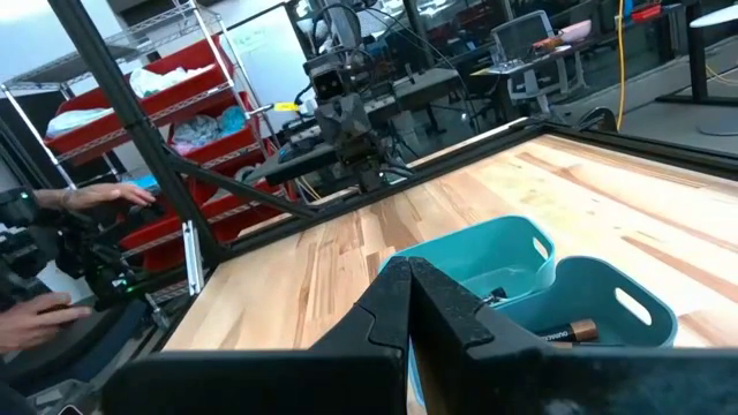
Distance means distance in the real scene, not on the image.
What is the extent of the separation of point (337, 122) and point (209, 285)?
0.394m

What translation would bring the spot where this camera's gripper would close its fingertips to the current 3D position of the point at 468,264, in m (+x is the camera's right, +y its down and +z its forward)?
(0.086, 0.039, 0.279)

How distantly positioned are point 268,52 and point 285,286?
2776mm

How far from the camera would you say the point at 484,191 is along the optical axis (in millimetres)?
608

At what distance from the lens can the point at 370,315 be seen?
69 mm

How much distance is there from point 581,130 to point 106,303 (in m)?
1.000

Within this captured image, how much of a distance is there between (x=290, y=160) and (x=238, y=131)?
4.027 ft

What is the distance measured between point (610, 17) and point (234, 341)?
308.6cm

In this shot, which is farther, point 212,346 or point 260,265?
point 260,265

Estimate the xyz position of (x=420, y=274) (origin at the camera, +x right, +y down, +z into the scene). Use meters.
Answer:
(0.011, 0.016, 0.091)

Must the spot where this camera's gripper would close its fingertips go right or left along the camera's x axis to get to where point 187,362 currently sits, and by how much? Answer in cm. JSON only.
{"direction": "left", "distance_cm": 2.8}

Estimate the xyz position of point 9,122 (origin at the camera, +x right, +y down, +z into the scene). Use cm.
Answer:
(-210.4, -49.4, 213.7)

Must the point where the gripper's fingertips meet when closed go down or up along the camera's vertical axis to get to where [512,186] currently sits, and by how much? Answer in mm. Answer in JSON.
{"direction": "up", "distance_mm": 54}

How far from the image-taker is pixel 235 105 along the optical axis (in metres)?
2.416

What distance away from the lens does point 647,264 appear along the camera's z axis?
13.06 inches

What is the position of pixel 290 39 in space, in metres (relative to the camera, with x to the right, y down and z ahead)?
(-0.668, -1.316, 2.908)

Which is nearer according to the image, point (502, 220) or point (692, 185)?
point (502, 220)

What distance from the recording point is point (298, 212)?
2.474ft

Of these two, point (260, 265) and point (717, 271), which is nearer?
point (717, 271)

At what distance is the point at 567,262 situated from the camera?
28.0 cm

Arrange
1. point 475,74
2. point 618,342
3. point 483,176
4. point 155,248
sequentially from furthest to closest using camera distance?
point 475,74, point 155,248, point 483,176, point 618,342

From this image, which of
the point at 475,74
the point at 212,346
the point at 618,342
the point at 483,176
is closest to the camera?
the point at 618,342

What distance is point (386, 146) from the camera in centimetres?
76.0

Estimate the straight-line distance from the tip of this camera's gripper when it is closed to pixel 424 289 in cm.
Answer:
2.7

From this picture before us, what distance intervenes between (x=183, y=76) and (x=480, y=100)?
2.279m

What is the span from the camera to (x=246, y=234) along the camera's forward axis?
0.834 metres

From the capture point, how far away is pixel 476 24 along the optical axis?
10.960 feet
